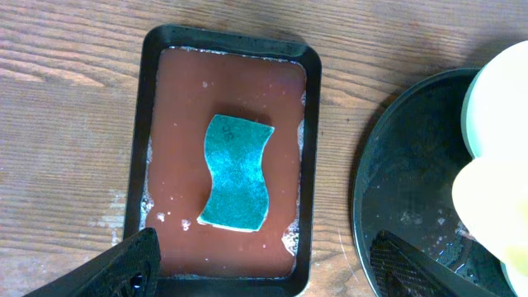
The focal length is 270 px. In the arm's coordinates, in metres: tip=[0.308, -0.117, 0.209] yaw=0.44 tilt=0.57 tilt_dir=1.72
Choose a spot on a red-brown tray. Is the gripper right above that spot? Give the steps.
Red-brown tray: pixel (172, 107)
Where the gripper would land: (232, 196)
Gap right in the picture ≈ -0.067 m
Gap up in the picture ≈ 0.097 m
Picture right, in the arm's axes = (cos(yaw), sin(yaw)) = (cos(0.44), sin(0.44)) = (0.905, 0.426)
Picture up, in the arm's axes = (-sin(yaw), cos(yaw)) = (-0.426, 0.905)
Move = gap right * picture right + gap up * picture up = -0.067 * (0.905, 0.426) + 0.097 * (-0.426, 0.905) = (-0.102, 0.059) m
Goal = tip + move = (0.308, -0.117) + (-0.102, 0.059) = (0.206, -0.058) m
Distance to move = sqrt((-0.102)^2 + 0.059^2) = 0.118 m
Lined up (within 0.02 m)? 0.118 >= 0.02, so no
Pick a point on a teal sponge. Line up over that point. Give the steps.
Teal sponge: pixel (238, 172)
Where the gripper would land: (232, 196)
Gap right in the picture ≈ 0.005 m
Gap up in the picture ≈ 0.025 m
Picture right, in the arm's axes = (cos(yaw), sin(yaw)) = (cos(0.44), sin(0.44)) = (0.905, 0.426)
Picture up, in the arm's axes = (-sin(yaw), cos(yaw)) = (-0.426, 0.905)
Move = gap right * picture right + gap up * picture up = 0.005 * (0.905, 0.426) + 0.025 * (-0.426, 0.905) = (-0.006, 0.025) m
Goal = tip + move = (0.308, -0.117) + (-0.006, 0.025) = (0.302, -0.092) m
Distance to move = sqrt((-0.006)^2 + 0.025^2) = 0.026 m
Already lined up (within 0.02 m)? 0.026 >= 0.02, so no
